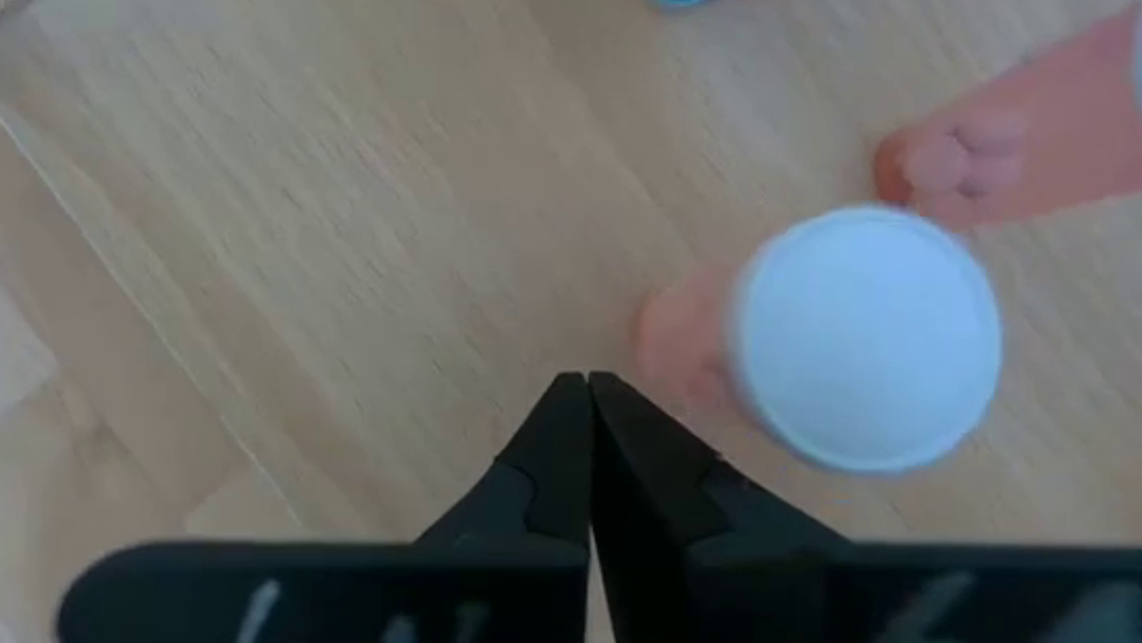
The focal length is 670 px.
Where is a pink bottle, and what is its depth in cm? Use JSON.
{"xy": [870, 340], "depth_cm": 6.2}
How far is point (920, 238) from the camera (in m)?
0.063
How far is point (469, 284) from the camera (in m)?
0.124
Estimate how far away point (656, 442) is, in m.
0.083
